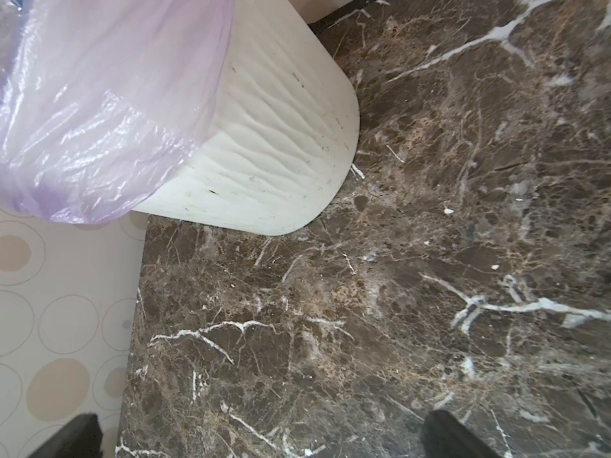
**Which way in the onboard image, up or down, gets the tool pointing at the pink bag at (95, 115)?**
up

**How far do the fingertips need to slide left or right to match up with the pink bag at (95, 115) in mm?**
89 millimetres to the left

**Give me the depth of the pink bag at (95, 115). (in mm)**
181 millimetres

